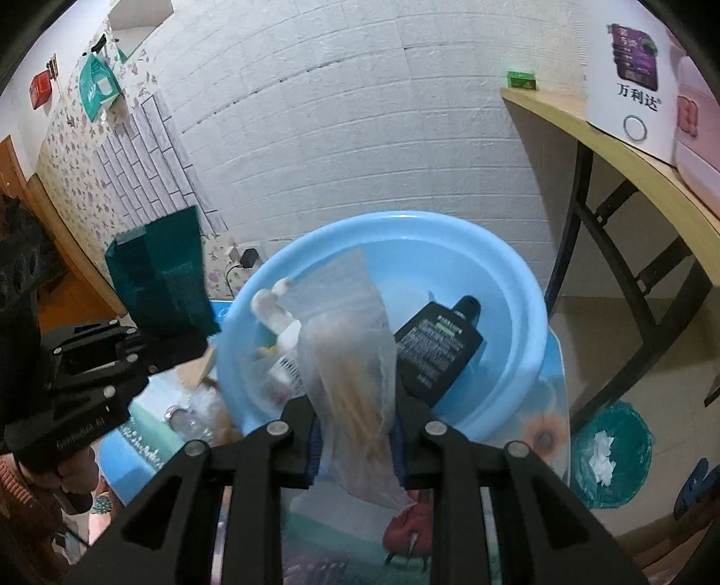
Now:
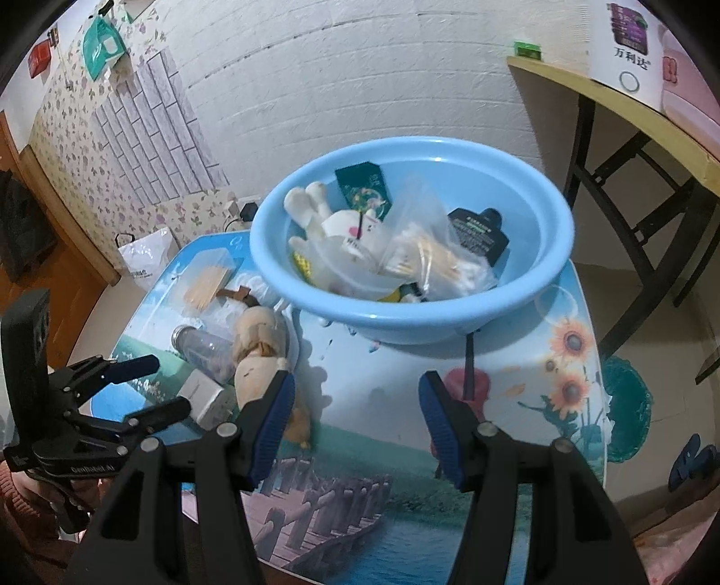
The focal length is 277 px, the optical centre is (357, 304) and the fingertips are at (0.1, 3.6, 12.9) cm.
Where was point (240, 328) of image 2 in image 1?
[219, 426]
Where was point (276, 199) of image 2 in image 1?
[246, 296]
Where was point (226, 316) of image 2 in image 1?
[210, 405]
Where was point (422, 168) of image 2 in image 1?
[399, 249]
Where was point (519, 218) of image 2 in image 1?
[497, 306]
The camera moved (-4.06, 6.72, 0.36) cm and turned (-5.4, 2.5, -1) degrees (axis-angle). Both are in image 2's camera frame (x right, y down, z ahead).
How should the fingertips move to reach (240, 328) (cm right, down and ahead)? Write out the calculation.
In image 1: (219, 426)
Lens distortion: too large to triangulate
Estimated depth ≈ 20.6 cm
Right of the camera ≈ -9.3 cm
Down from the camera ≈ 2.0 cm
From the fingertips = (right, down, depth) − fingertips = (-9.3, 2.0, 20.6) − (0.1, 3.6, 12.9) = (-9.4, -1.6, 7.7) cm
Between the fingers? no
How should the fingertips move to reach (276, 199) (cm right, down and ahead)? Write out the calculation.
In image 1: (246, 296)
Lens distortion: too large to triangulate
Estimated depth ≈ 22.6 cm
Right of the camera ≈ -7.3 cm
Down from the camera ≈ -9.3 cm
From the fingertips = (right, down, depth) − fingertips = (-7.3, -9.3, 22.6) − (0.1, 3.6, 12.9) = (-7.4, -12.9, 9.7) cm
Between the fingers? no
